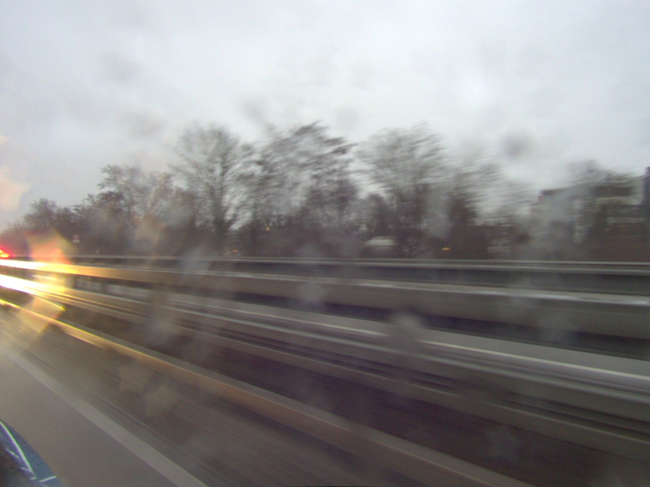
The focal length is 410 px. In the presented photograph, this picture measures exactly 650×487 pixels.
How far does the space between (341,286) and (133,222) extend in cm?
4729

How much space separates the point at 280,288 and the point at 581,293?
11292 millimetres

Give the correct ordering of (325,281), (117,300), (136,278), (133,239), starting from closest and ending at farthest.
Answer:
1. (325,281)
2. (136,278)
3. (117,300)
4. (133,239)

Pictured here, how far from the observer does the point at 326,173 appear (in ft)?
94.1

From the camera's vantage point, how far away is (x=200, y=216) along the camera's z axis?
124ft

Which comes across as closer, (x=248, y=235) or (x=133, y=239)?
(x=248, y=235)

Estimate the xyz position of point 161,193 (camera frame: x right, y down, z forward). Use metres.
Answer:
(-21.30, -6.35, 53.65)

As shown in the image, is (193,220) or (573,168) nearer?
(573,168)

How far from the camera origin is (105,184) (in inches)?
2145

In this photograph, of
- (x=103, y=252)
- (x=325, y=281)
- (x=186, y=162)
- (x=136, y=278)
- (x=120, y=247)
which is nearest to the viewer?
(x=325, y=281)

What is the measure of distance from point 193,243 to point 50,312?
3135 cm

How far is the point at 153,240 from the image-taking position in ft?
171

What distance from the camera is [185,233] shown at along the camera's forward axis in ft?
129

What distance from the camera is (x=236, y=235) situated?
1331 inches

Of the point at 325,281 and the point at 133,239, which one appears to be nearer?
the point at 325,281

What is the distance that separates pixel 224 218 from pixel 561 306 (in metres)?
35.0

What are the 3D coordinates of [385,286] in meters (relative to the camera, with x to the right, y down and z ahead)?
(0.65, 0.45, 4.33)

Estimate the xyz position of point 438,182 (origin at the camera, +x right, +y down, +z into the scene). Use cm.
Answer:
(595, -311, 2119)

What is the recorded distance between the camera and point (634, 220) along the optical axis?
1226 inches

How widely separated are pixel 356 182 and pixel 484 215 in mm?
11834

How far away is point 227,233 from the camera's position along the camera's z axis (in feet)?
119

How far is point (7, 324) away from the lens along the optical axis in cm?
849

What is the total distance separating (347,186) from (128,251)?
31.9 m
